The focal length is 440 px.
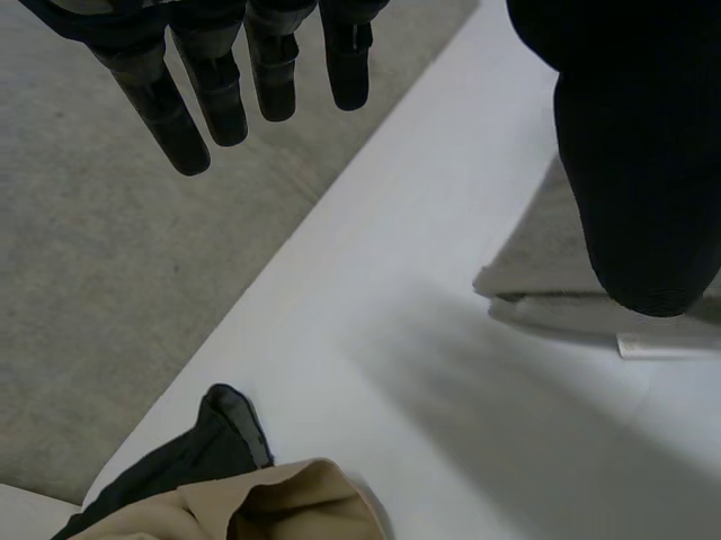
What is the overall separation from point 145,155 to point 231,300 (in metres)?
0.232

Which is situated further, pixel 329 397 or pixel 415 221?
pixel 415 221

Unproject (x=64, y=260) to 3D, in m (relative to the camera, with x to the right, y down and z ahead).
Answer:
(-0.376, -0.017, 0.555)

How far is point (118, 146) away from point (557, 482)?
0.584 m

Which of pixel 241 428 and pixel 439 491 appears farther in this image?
pixel 241 428

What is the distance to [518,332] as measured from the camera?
0.285 meters

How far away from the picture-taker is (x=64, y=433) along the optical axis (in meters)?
0.607

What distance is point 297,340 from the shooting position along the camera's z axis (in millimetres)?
464

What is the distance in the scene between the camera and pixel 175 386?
633 mm

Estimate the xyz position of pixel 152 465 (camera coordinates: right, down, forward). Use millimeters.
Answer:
(-205, 188, 431)

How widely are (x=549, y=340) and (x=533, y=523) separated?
0.103 m

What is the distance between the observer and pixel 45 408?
58.8cm

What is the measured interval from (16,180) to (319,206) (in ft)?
1.224

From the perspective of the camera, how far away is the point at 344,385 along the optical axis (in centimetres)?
36.8

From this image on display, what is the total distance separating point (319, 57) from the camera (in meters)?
0.630

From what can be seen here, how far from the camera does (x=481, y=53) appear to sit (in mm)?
592

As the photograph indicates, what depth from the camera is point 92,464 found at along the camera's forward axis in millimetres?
636

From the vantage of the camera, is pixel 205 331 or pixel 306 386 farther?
pixel 205 331

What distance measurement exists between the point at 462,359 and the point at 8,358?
1.893 ft

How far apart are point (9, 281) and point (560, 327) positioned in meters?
0.613

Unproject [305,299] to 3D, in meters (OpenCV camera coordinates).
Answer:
(-0.064, 0.030, 0.507)

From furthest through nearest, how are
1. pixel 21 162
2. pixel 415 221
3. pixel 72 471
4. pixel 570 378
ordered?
pixel 72 471 → pixel 21 162 → pixel 415 221 → pixel 570 378

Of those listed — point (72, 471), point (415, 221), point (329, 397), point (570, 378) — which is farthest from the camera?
point (72, 471)
